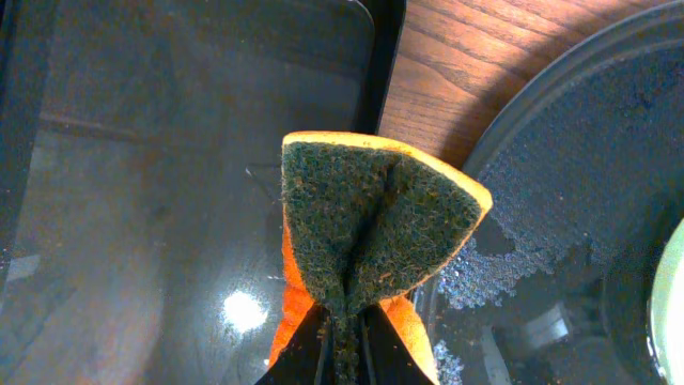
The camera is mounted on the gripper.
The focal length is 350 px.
point (199,109) depth: 7.0 inches
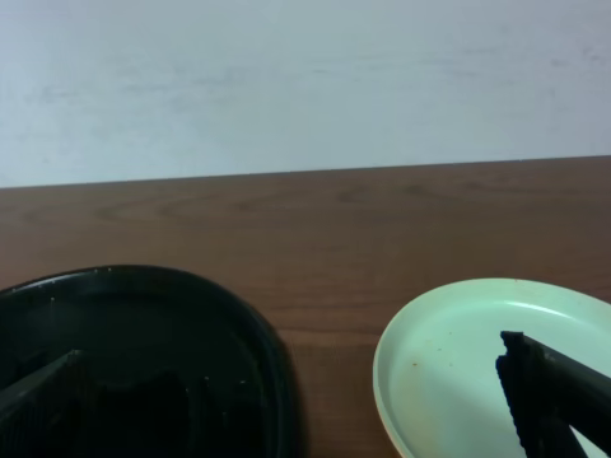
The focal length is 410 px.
point (161,275) depth: 15.1 inches
